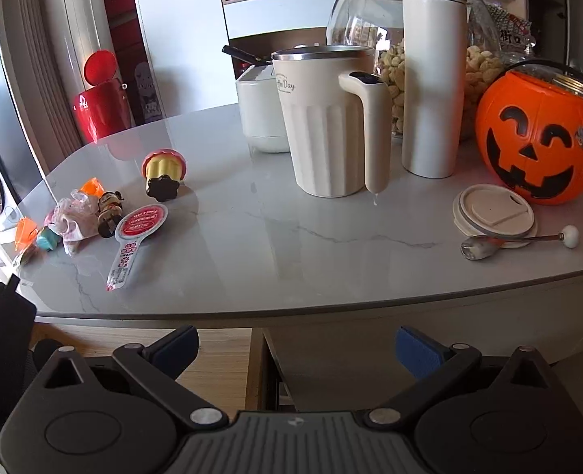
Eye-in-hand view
1. The surface at [365, 439] — depth?
A) 7 centimetres
B) 5 centimetres
B
2. distance the surface at [276, 11] and the surface at [365, 439]
A) 334 centimetres
B) 158 centimetres
B
3. does the surface at [217, 150] exceed 20 centimetres in distance from the camera
A) No
B) Yes
B
